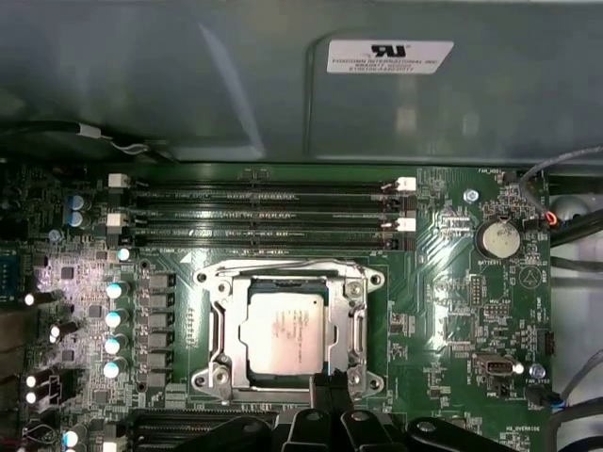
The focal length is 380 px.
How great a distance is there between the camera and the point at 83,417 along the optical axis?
7.89 inches

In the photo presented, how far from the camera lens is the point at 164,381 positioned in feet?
0.638

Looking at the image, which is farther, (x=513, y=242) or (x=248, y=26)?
(x=513, y=242)

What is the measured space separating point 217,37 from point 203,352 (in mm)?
162

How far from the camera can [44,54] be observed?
10.3 centimetres

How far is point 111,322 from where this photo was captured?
0.194 m

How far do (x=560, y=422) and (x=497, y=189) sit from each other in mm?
120

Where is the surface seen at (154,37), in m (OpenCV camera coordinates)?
(-0.036, -0.048, 0.092)

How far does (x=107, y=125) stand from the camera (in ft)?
0.533

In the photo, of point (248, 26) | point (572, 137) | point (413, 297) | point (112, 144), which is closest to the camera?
point (248, 26)

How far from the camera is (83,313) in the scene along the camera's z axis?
20.3 cm

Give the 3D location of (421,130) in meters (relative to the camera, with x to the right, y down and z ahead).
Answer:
(0.051, -0.042, 0.155)

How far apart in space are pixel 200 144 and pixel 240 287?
0.076 metres

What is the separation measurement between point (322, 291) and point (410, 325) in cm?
5.2

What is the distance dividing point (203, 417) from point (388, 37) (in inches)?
7.70

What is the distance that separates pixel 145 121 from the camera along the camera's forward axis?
15.6 cm

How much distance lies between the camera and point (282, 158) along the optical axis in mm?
201

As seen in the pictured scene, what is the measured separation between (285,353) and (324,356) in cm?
2.1

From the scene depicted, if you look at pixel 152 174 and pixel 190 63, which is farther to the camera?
pixel 152 174

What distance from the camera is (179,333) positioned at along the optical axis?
7.96 inches

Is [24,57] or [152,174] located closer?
[24,57]

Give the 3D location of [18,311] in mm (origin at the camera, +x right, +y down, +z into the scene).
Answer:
(-146, 41, 191)

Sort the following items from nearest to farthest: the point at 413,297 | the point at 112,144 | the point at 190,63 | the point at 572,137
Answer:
the point at 190,63 → the point at 572,137 → the point at 112,144 → the point at 413,297
